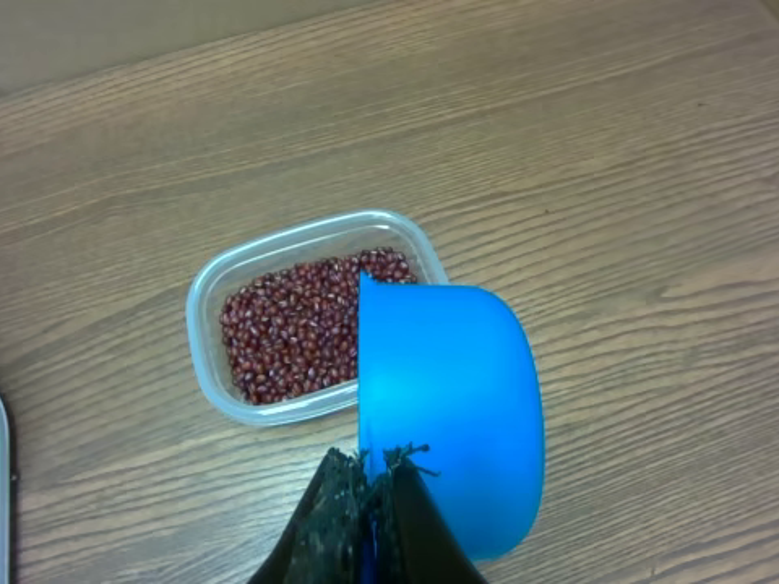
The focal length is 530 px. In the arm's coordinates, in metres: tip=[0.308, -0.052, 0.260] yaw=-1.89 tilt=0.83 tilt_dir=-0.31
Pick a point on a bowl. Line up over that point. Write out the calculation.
Bowl: at (362, 229)
Where the gripper would land: (387, 505)
Gap right in the picture ≈ -0.017 m
Gap up in the picture ≈ 0.170 m
Picture right, in the arm's axes = (cos(yaw), sin(yaw)) = (cos(-1.89), sin(-1.89)) = (-0.314, -0.949)
Picture up, in the arm's axes = (-sin(yaw), cos(yaw)) = (0.949, -0.314)
Move = gap right × picture right + gap up × picture up = -0.017 × (-0.314, -0.949) + 0.170 × (0.949, -0.314) = (0.167, -0.037) m
Target = tip + move = (0.308, -0.052) + (0.167, -0.037) = (0.475, -0.089) m
Length of the move = √(0.167² + (-0.037)²) = 0.171 m
Lined up to begin with (within 0.02 m)? 0.171 ≥ 0.02, so no
